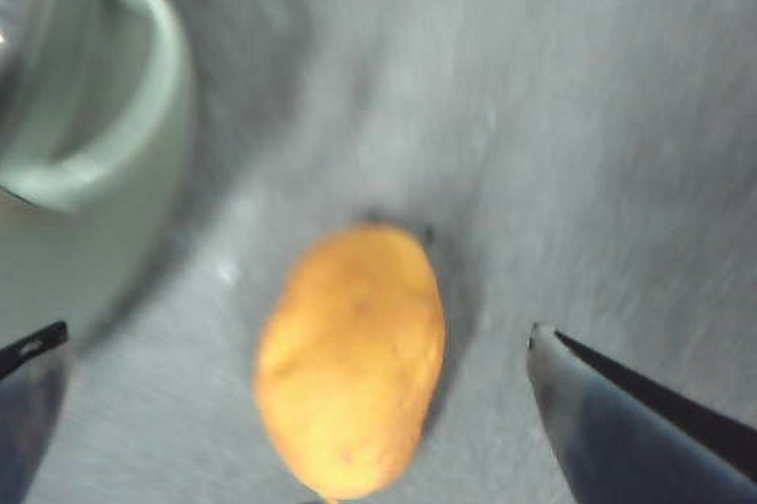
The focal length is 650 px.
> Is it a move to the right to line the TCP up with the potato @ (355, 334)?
Yep
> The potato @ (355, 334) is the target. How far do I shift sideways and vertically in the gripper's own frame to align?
It's 0.018 metres right and 0.047 metres down in the gripper's frame.
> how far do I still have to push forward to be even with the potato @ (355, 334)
Around 0.077 metres to go.
